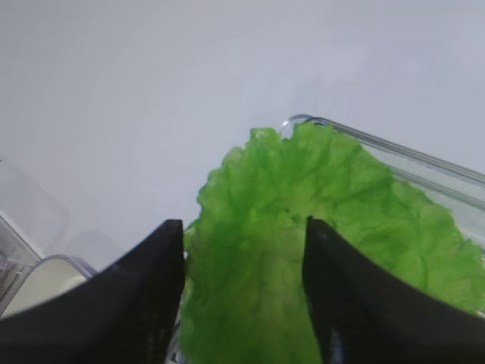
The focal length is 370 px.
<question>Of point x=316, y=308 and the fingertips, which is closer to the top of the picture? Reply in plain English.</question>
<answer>The fingertips are nearer the top of the picture than point x=316, y=308.</answer>
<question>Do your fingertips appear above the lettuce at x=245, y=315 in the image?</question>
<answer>Yes.</answer>
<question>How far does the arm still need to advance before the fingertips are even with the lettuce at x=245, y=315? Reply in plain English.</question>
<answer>Ignoring sideways offset, the lettuce at x=245, y=315 is ahead of the fingertips along the approach axis by 0.010 meters.</answer>
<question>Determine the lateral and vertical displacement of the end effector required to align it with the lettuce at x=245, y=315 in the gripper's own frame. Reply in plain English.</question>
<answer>In the gripper's frame, pointing the fingers straight at the lettuce at x=245, y=315 calls for a shift of 0.001 meters right and 0.038 meters down.</answer>
